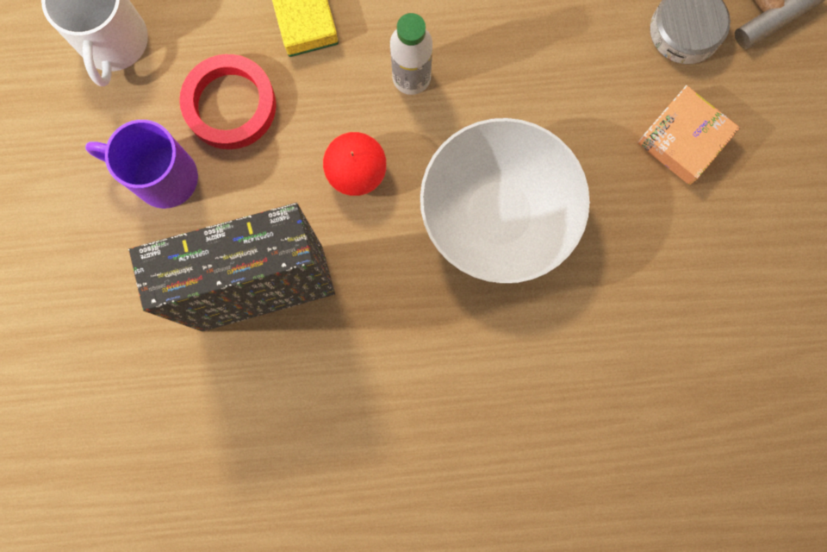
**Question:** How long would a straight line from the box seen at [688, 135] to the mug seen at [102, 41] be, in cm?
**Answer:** 66 centimetres.

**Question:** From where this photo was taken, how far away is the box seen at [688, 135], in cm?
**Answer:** 94 centimetres.

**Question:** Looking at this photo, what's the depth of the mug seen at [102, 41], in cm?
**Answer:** 91 centimetres.

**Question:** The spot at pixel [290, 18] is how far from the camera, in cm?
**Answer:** 96 centimetres.

